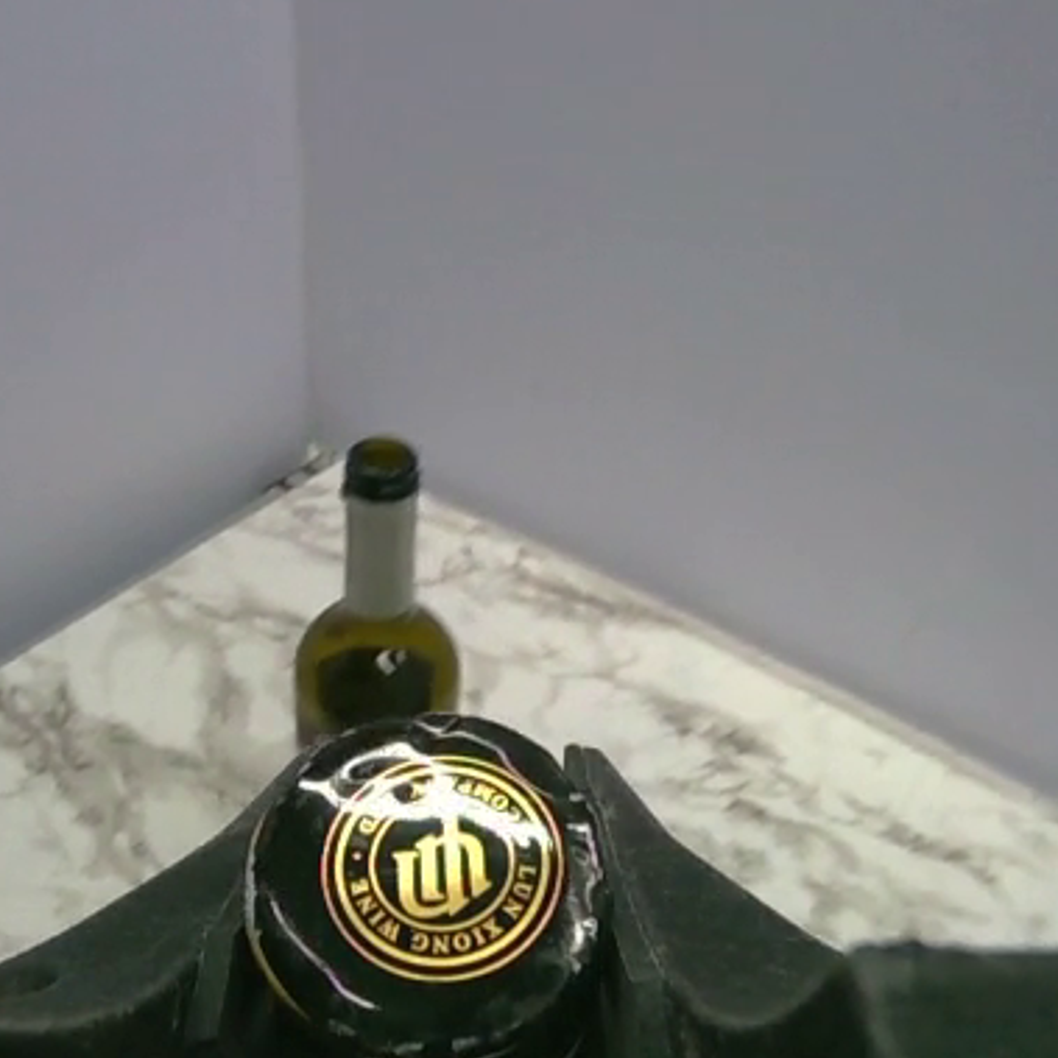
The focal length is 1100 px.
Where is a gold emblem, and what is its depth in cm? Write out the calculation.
Location: (445, 852)
Opposite edges: (322, 869), (562, 869)
Size in the image = 562 − 322 = 240 px
Real size ≈ 2.1 cm
Distance = focal length × real size ÷ size in the image = 1100 × 2.1 ÷ 240 = 9.6 cm
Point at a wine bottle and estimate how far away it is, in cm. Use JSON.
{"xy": [375, 657], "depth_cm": 45.4}
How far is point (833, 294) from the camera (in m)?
0.632
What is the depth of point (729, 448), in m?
0.724
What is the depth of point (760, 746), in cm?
71.8
